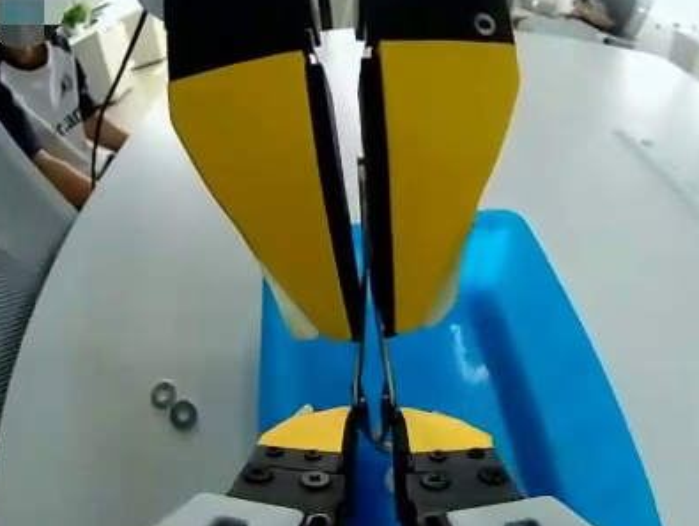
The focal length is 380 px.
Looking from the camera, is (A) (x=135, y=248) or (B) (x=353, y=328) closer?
(B) (x=353, y=328)

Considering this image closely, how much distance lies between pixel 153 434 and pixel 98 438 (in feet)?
0.12

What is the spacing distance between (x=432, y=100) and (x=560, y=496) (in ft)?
0.53

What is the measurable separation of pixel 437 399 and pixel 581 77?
0.55 meters

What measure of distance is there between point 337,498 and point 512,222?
0.15m

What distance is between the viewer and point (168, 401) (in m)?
0.17

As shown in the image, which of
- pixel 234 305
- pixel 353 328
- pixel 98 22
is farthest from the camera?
pixel 98 22

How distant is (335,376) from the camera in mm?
172

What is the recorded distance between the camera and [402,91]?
0.05m

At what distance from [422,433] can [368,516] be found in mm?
70

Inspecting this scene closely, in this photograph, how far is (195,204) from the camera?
27.6cm

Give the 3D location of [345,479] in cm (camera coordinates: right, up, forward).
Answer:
(-0.2, -4.8, 7.4)

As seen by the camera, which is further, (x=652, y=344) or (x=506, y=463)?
(x=652, y=344)

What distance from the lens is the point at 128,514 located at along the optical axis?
125 millimetres

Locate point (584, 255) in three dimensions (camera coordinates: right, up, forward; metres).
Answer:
(0.154, 0.003, 0.212)

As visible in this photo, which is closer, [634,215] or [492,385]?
[492,385]

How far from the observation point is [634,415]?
13.8 cm

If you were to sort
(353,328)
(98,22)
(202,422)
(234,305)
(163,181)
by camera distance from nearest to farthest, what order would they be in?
(353,328) < (202,422) < (234,305) < (163,181) < (98,22)

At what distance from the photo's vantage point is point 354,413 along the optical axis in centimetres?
10.3

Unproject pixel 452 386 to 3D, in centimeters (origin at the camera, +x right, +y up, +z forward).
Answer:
(4.7, -5.8, 16.4)

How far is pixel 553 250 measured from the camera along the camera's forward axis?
0.22m

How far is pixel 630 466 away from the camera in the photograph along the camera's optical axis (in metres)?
0.08

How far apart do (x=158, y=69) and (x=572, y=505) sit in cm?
397.5
